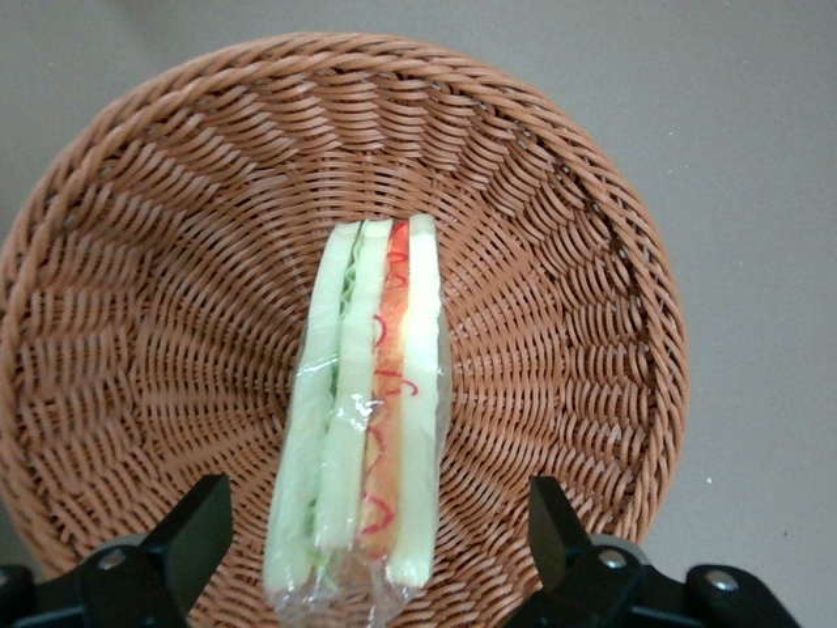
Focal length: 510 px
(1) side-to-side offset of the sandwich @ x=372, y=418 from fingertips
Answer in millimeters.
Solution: left: 4 mm
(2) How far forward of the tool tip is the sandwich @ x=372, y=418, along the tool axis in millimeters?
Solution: 6 mm
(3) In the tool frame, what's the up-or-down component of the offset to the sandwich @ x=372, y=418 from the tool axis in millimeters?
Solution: up: 20 mm
